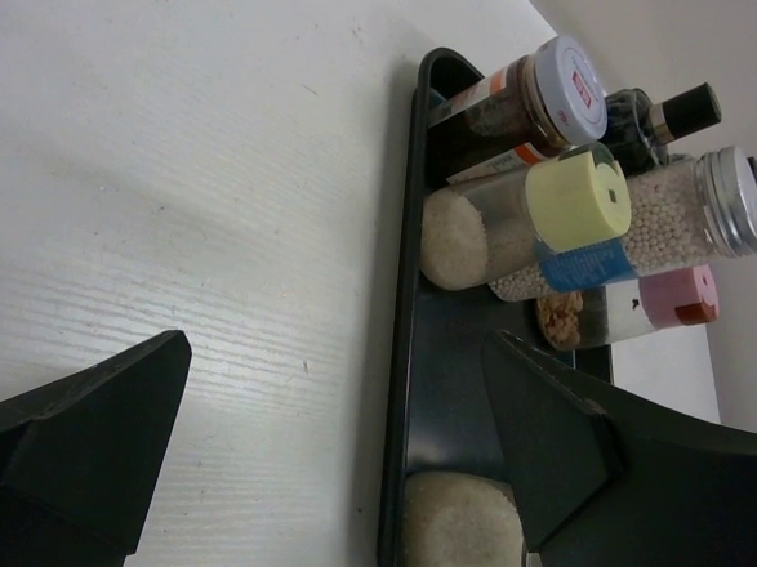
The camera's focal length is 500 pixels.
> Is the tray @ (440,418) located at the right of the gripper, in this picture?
Yes
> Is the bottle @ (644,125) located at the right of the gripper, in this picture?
Yes
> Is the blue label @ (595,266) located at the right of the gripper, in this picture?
Yes
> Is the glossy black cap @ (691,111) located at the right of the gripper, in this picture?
Yes
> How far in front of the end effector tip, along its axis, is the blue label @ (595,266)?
~0.115 m
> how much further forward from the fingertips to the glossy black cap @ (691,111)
~0.176 m
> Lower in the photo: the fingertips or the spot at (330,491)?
The spot at (330,491)
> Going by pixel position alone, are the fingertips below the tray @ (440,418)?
No
